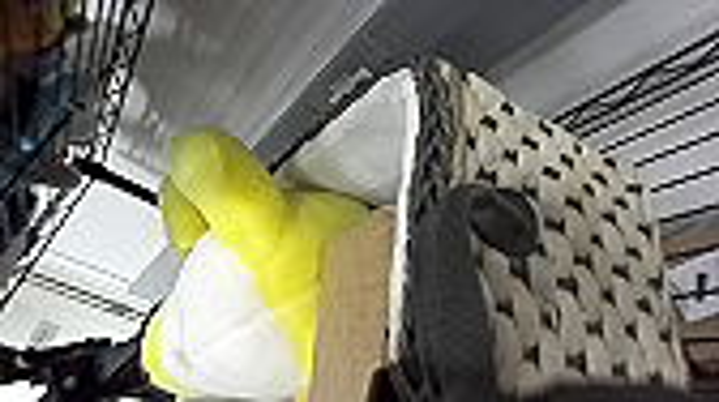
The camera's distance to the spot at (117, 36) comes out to 46 centimetres.
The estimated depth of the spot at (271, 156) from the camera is 64 centimetres.
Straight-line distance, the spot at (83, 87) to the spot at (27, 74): 5 centimetres.
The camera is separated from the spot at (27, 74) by 37 centimetres.
